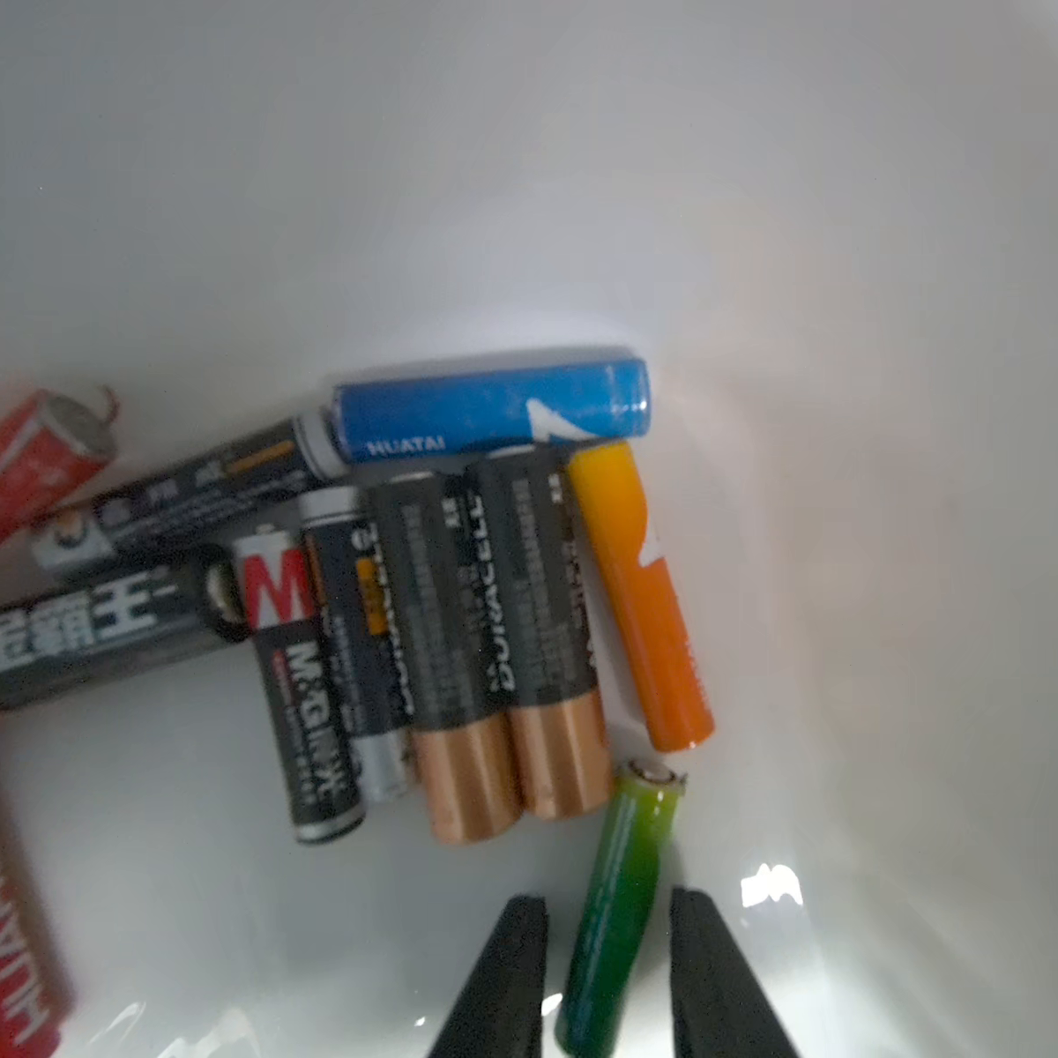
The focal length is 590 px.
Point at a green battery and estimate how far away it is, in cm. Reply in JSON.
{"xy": [630, 845], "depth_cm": 9.0}
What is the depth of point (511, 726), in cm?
8.3
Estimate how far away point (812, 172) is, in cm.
8.4
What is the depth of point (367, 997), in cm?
9.0
